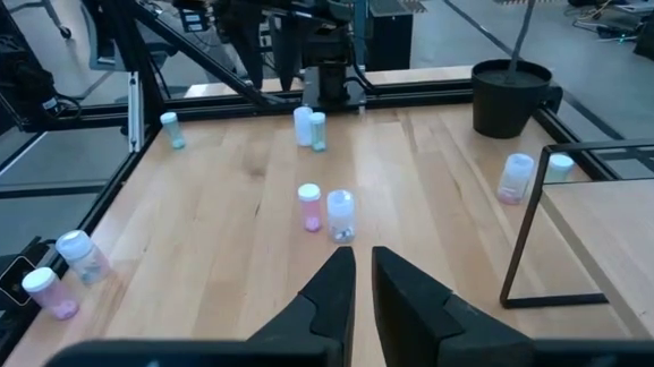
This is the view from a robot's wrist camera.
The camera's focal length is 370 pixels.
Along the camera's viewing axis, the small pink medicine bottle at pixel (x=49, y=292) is 0.376 metres out.
